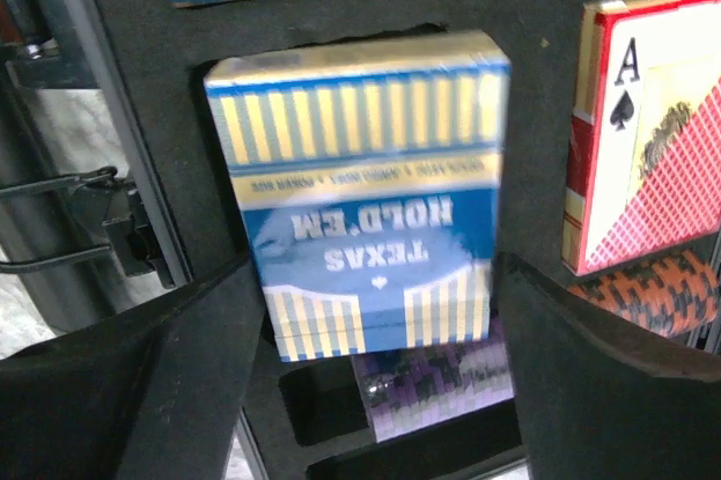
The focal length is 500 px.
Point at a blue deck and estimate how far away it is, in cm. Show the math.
Position in the image: (361, 191)
Endpoints: (240, 211), (500, 182)
Size in the image = √((500 − 240)² + (211 − 182)²) = 262 px
Physical size ≈ 6.3 cm
Depth = focal length × physical size / size in the image = 500 × 6.3 / 262 = 12.0 cm
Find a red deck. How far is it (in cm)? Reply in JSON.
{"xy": [668, 122], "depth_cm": 15.8}
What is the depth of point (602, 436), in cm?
7.2
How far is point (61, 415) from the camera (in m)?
0.062
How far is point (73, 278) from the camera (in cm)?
16.1
